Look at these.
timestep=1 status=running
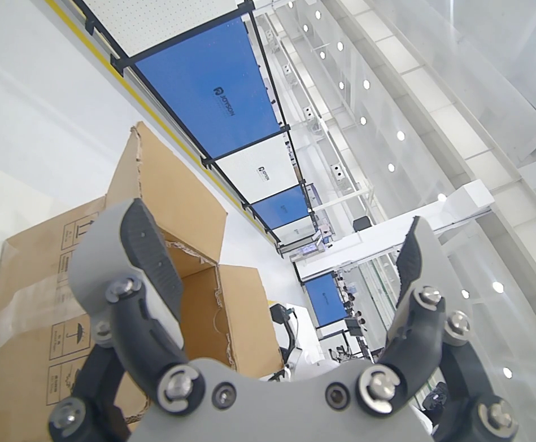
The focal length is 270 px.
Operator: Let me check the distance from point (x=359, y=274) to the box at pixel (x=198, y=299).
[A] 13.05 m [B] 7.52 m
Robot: [B]
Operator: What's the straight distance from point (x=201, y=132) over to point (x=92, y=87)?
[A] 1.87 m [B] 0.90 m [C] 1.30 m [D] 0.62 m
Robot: [C]
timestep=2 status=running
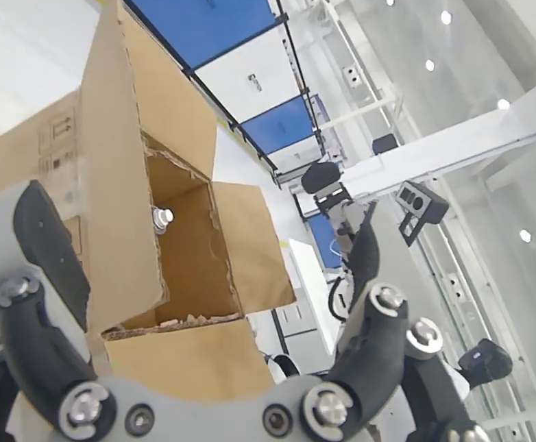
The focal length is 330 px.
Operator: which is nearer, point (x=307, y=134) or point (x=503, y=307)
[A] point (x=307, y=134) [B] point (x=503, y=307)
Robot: [A]
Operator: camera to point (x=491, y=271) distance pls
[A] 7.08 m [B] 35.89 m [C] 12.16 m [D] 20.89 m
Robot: [A]
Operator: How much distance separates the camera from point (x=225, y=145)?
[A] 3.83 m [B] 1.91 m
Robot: [A]
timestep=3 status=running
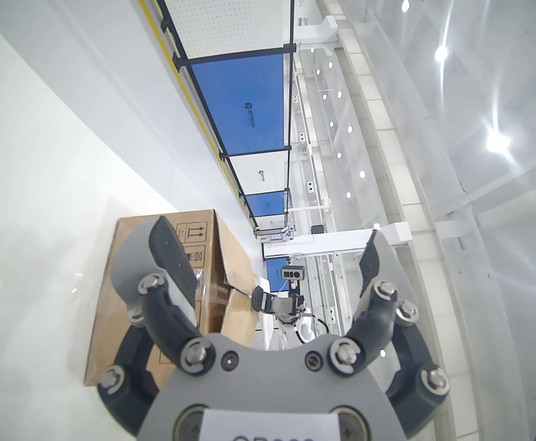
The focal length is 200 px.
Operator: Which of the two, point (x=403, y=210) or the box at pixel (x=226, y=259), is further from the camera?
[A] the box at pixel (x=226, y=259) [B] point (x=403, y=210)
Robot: [B]
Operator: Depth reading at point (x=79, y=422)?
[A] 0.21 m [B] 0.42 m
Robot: [A]
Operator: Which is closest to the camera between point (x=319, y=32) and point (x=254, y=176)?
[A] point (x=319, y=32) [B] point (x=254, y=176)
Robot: [B]
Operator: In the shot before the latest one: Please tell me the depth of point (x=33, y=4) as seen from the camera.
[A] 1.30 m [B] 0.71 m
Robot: [A]
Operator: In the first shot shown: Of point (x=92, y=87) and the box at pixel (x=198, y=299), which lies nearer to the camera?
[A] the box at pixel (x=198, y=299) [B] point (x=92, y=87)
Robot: [A]
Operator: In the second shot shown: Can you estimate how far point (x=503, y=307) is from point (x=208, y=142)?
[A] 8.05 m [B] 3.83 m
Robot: [A]
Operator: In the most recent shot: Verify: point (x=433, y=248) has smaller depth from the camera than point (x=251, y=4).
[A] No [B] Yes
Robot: [A]
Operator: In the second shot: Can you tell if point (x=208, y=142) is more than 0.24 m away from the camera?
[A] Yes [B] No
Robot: [A]
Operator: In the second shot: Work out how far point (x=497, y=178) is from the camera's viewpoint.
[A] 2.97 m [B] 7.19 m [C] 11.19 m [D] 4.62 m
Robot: [B]
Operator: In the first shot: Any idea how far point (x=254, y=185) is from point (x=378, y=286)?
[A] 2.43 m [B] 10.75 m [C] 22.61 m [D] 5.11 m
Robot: [D]
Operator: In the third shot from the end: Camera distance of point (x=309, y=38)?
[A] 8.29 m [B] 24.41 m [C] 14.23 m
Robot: [A]
